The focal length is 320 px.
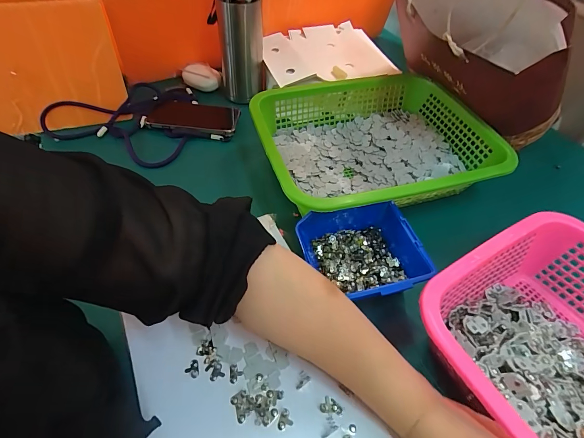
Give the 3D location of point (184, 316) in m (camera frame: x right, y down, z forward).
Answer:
(-0.096, 0.085, 0.287)

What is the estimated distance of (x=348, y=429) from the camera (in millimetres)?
309

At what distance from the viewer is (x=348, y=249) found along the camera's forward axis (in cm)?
43.3

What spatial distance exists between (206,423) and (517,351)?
1.038 feet

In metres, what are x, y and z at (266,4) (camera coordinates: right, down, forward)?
(-0.060, -0.504, 0.719)

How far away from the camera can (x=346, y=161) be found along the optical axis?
0.549 meters

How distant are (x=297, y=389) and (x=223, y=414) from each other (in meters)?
0.072

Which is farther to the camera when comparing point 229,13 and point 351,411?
point 229,13

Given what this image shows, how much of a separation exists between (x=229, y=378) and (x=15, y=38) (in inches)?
23.32

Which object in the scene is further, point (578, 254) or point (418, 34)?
point (418, 34)

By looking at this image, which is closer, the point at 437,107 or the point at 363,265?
the point at 363,265

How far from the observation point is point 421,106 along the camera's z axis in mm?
592

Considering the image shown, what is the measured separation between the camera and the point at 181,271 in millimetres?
230

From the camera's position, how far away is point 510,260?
415 millimetres

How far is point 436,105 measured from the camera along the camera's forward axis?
0.569 metres

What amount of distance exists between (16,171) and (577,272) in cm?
55.6

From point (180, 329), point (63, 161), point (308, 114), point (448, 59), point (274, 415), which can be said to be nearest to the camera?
point (63, 161)

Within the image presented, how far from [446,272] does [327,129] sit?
34.0 centimetres

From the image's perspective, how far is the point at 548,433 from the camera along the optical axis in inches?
11.41

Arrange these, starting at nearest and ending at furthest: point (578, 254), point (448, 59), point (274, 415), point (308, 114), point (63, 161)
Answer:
point (63, 161)
point (274, 415)
point (578, 254)
point (448, 59)
point (308, 114)

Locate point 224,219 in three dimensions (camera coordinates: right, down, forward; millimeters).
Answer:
(-55, 0, 259)

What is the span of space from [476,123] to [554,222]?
7.70 inches

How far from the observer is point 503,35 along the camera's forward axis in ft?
1.522
